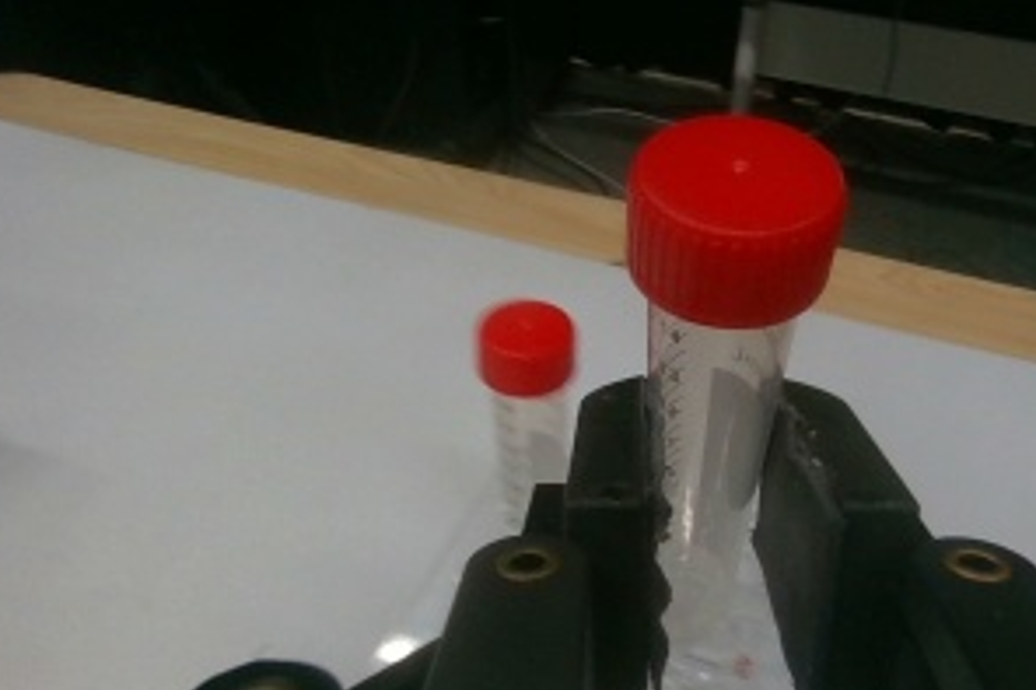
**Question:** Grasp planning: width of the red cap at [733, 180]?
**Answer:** about 1.6 centimetres

